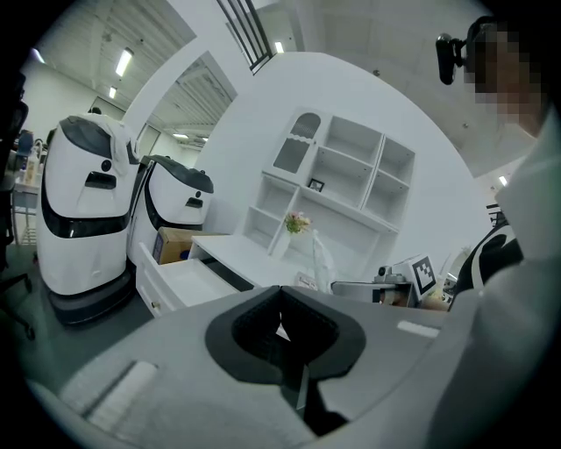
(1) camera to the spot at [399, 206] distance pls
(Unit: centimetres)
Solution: 76.1 cm
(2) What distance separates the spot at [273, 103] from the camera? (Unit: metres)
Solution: 1.266 m
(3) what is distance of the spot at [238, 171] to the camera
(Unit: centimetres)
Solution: 129.8 cm
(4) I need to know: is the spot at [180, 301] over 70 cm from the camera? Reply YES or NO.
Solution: NO
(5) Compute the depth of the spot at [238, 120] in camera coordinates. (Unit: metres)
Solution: 1.371 m
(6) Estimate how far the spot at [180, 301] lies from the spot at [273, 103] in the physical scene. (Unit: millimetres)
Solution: 1935 mm
